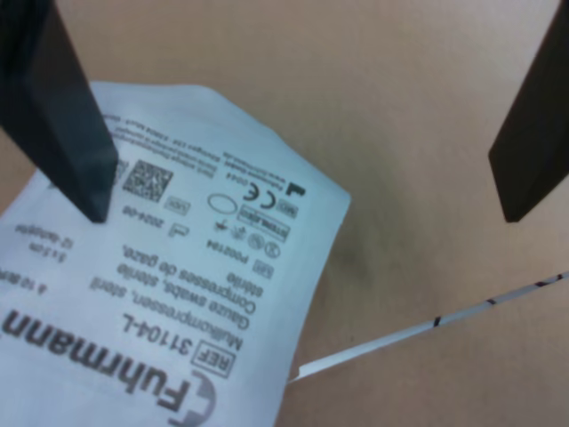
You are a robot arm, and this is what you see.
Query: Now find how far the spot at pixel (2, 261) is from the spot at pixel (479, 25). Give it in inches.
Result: Roughly 7.8 in
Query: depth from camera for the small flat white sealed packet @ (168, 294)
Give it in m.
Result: Roughly 0.108 m
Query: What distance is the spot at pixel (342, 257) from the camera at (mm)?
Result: Roughly 158 mm
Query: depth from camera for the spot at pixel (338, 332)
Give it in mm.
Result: Roughly 146 mm
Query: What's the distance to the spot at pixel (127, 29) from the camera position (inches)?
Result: Roughly 7.1 in
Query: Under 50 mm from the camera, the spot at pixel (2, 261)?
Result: No
